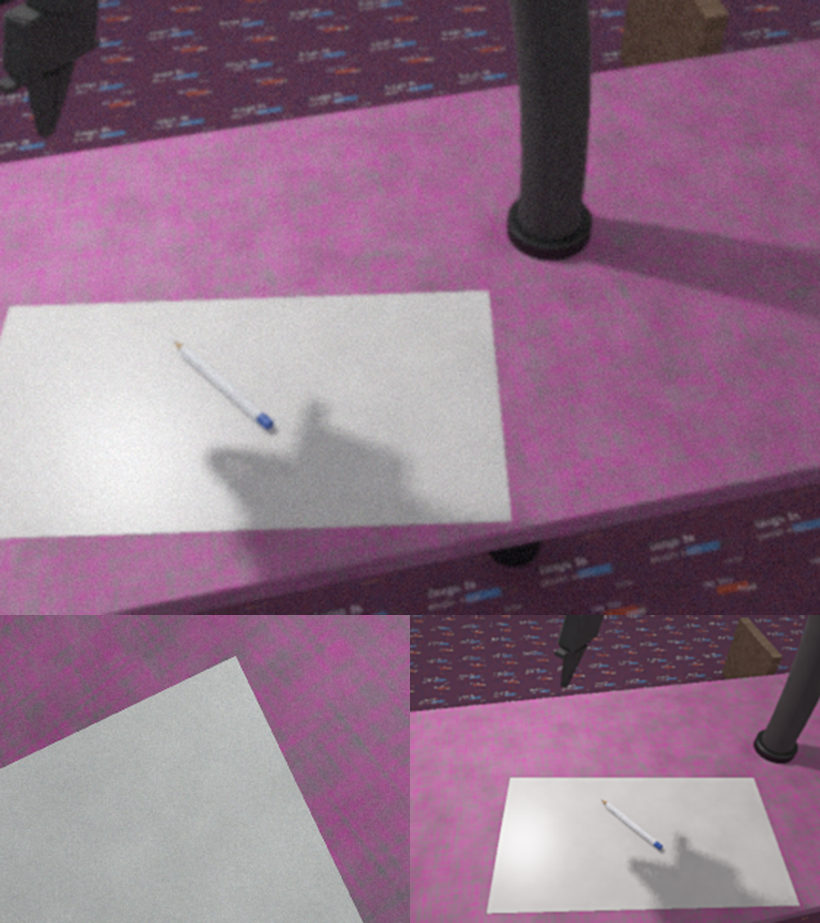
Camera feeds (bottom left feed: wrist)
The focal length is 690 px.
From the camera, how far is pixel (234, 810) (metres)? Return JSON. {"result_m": 0.354}
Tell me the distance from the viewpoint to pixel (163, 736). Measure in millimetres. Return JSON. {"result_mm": 364}
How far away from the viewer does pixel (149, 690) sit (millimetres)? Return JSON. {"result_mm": 369}
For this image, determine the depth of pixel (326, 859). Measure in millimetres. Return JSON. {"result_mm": 345}
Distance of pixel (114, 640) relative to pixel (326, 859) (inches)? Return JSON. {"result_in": 6.3}
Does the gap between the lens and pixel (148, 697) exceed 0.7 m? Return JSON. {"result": false}
